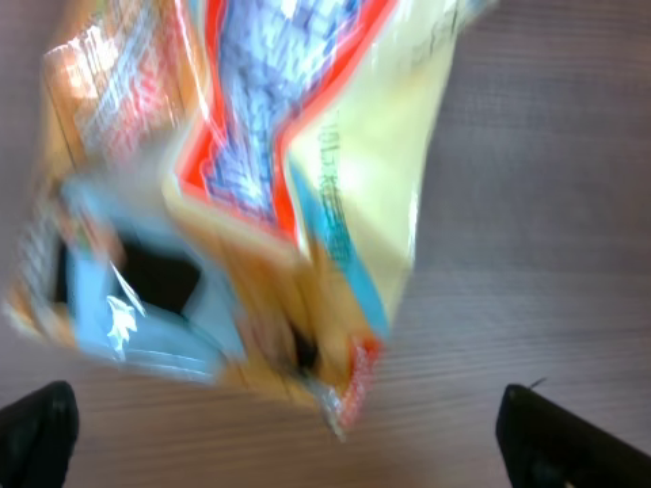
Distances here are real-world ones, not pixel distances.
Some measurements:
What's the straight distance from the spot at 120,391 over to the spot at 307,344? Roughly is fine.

about 105 millimeters

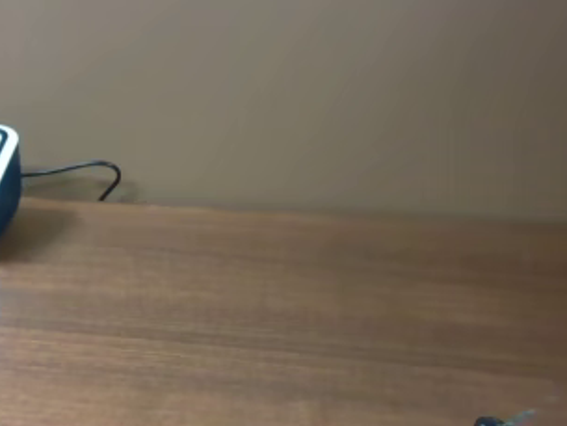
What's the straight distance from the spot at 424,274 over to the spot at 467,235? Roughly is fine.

about 104 millimeters

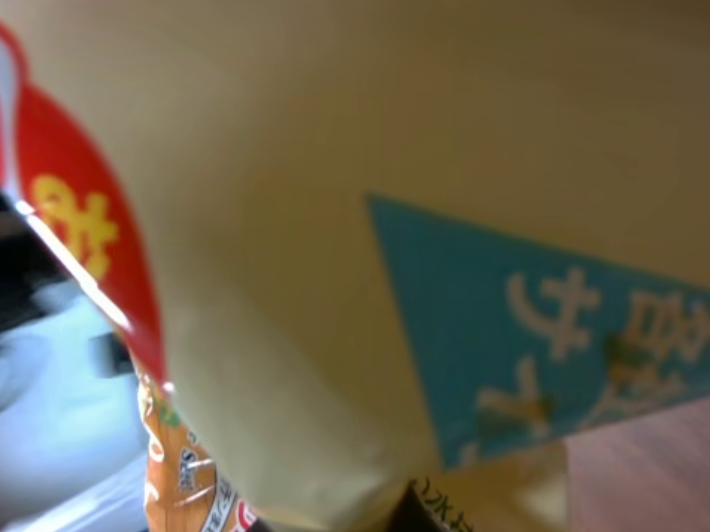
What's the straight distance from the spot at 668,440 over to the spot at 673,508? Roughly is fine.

about 29 millimeters

